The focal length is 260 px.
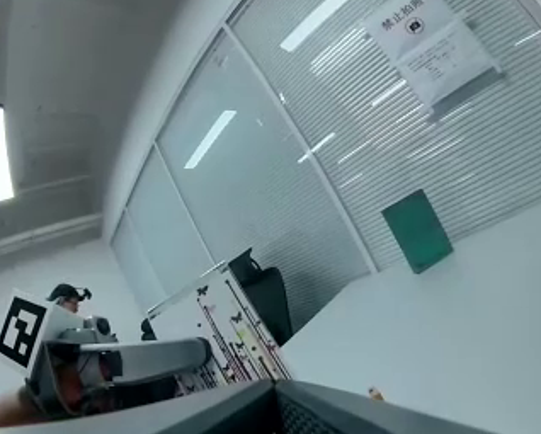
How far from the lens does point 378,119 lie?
1.05m

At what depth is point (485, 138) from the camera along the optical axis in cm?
79.4

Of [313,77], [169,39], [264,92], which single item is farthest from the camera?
[169,39]

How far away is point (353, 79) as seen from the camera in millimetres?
1090

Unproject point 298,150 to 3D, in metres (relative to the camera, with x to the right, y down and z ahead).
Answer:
(0.145, -0.351, 1.349)

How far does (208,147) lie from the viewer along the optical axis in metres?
1.81

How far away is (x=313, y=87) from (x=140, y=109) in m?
1.84

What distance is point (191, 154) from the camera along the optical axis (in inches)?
76.58

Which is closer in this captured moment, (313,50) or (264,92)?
(313,50)

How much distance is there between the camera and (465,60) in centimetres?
77.6

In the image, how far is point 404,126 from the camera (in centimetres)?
99.1

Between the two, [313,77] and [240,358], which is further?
[313,77]

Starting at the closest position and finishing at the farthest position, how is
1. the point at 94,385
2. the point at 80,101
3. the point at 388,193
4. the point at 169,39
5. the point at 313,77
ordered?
the point at 94,385 → the point at 388,193 → the point at 313,77 → the point at 169,39 → the point at 80,101

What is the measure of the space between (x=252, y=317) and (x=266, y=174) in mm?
1363

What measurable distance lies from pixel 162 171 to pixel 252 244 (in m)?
1.18

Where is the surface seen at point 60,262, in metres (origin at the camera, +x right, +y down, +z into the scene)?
(-3.148, 0.577, 3.223)

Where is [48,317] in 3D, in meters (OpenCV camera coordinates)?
(-0.183, 0.074, 0.163)

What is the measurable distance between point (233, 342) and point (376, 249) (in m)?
1.10

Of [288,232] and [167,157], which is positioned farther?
[167,157]

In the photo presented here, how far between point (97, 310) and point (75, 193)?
1833 mm

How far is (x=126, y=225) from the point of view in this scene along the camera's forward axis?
307.5 centimetres

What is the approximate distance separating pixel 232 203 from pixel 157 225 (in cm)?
117.7

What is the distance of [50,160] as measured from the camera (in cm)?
297.5
